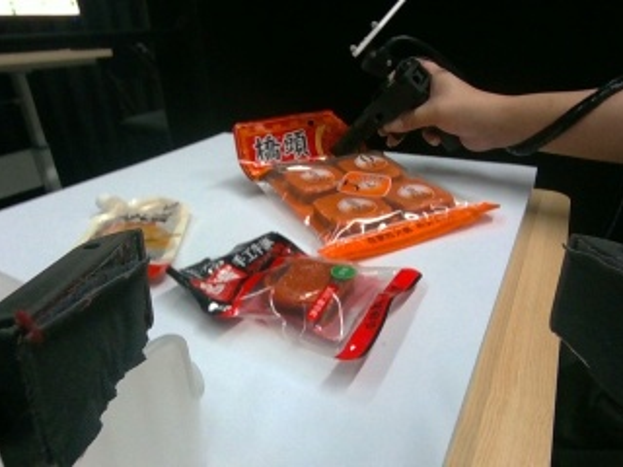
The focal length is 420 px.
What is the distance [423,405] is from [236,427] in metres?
0.093

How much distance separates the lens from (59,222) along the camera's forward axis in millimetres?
428

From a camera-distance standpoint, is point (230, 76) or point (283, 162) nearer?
point (283, 162)

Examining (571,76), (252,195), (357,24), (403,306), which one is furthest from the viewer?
(357,24)

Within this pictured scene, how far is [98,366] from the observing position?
0.234 feet

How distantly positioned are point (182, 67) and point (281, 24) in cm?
43.5

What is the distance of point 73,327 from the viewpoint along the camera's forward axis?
0.210 feet

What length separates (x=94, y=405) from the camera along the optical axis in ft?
0.232

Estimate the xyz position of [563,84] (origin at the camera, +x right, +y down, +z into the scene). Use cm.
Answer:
(52.9, -31.3, 88.2)

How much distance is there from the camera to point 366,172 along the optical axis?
1.493 feet

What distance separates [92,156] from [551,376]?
2.562 meters

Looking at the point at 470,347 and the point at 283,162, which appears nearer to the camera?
the point at 470,347

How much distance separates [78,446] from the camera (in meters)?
0.066

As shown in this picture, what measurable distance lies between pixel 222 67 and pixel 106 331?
1.532 meters

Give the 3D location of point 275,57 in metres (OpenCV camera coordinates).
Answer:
(-0.114, -0.554, 1.327)

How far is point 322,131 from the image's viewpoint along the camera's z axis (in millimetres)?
511

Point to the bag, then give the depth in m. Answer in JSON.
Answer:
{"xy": [357, 189], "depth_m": 0.418}

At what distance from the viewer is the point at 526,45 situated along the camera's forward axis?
0.893 metres
